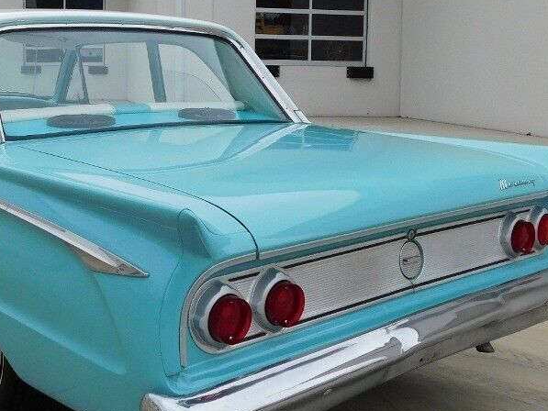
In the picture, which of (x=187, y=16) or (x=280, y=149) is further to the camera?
(x=187, y=16)

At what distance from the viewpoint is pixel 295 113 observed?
3.51 m

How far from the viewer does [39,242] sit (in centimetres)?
210

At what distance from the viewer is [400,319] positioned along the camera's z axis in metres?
2.27

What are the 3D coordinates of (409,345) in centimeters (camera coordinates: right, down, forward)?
(34, 35, 221)

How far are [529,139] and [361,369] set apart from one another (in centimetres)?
866

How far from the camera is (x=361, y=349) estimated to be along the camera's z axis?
2.11 meters

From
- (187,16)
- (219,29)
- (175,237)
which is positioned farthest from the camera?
(187,16)

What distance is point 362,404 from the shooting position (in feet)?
9.64

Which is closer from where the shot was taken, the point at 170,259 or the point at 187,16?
the point at 170,259

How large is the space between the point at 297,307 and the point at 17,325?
2.50 ft

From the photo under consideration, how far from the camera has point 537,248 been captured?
289 cm

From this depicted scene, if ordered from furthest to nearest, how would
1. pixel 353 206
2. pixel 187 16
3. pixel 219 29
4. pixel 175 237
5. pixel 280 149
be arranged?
pixel 187 16
pixel 219 29
pixel 280 149
pixel 353 206
pixel 175 237

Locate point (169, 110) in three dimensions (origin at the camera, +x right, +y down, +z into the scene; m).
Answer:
(-0.40, -0.36, 3.19)

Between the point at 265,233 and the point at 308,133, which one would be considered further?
the point at 308,133

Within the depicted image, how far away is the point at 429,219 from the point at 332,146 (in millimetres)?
581

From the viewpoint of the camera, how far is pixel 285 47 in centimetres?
1289

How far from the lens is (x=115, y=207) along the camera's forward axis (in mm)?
1895

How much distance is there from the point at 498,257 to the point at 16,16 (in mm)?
1818

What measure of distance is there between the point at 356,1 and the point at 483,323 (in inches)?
441

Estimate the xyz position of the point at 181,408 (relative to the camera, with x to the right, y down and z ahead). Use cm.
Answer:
(-20, 42, 179)

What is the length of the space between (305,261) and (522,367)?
5.20 feet

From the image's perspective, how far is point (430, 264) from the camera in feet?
8.06
